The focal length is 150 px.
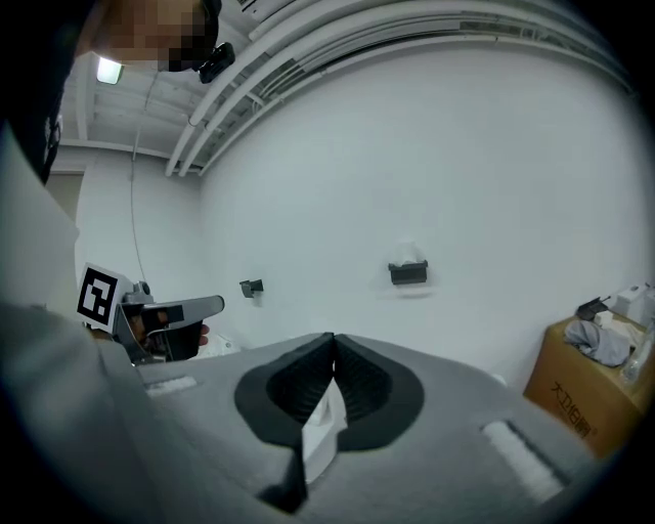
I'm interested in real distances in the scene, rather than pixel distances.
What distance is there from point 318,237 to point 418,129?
816 millimetres

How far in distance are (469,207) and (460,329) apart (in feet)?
1.97

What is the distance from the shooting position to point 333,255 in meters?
0.88

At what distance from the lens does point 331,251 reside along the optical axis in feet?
2.88

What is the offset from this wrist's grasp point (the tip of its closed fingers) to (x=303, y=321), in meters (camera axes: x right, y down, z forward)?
(-0.172, 0.383, 0.916)

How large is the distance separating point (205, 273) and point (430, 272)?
230.9 centimetres

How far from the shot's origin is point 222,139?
56.45 inches

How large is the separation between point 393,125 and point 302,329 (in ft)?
4.55

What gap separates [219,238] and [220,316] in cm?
96.8

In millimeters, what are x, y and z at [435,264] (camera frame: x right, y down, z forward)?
(501, 26, 647)

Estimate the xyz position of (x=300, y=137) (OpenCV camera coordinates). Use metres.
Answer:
(-0.200, -0.844, 0.903)

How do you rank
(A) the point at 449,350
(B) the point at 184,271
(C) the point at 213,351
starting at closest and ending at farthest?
(A) the point at 449,350, (C) the point at 213,351, (B) the point at 184,271

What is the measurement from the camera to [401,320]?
0.74 metres

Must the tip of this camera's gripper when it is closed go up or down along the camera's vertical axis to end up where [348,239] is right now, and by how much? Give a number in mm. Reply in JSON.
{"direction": "up", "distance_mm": 157}

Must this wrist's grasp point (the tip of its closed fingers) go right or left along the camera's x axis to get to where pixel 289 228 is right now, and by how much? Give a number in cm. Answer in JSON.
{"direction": "left", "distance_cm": 25.9}

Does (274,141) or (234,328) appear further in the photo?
(234,328)

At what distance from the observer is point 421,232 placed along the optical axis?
0.66 metres

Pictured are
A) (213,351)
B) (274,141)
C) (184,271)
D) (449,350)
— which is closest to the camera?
(449,350)

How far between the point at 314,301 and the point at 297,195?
68.8cm

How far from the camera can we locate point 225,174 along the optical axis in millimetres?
1347

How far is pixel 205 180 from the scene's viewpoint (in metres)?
1.60

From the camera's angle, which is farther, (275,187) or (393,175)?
(275,187)

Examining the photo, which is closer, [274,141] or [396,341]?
[396,341]

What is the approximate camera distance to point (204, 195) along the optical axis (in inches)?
63.93

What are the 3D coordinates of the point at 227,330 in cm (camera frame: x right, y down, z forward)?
(-123.5, 86.5, 159.1)

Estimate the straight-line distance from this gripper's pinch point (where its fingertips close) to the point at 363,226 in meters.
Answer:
0.73

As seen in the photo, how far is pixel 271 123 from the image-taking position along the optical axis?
3.325ft
